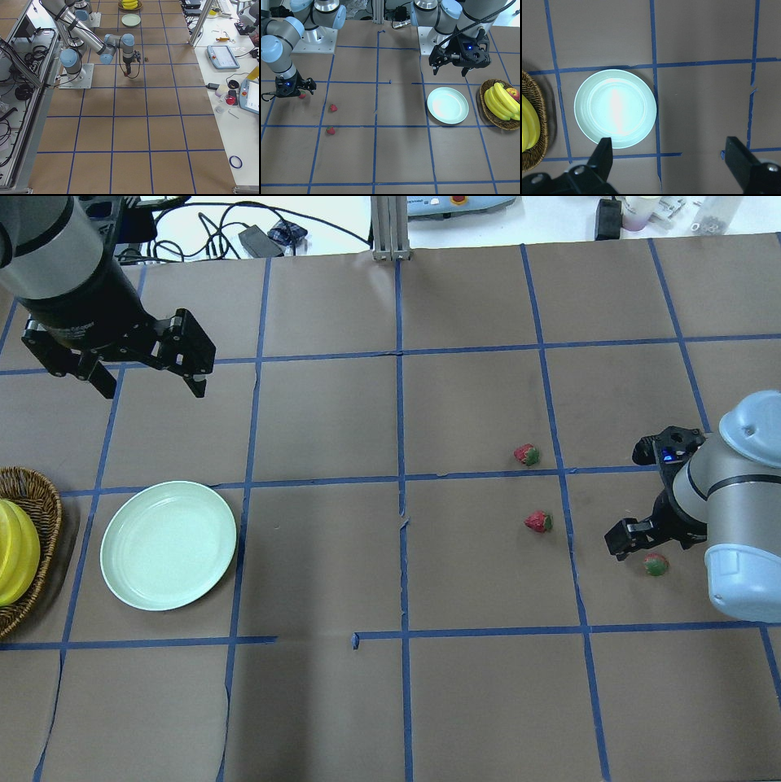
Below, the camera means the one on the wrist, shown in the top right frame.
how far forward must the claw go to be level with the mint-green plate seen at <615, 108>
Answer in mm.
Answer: 306 mm in the pointing direction.
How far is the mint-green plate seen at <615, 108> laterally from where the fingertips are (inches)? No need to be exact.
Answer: Should be 5 in to the left.
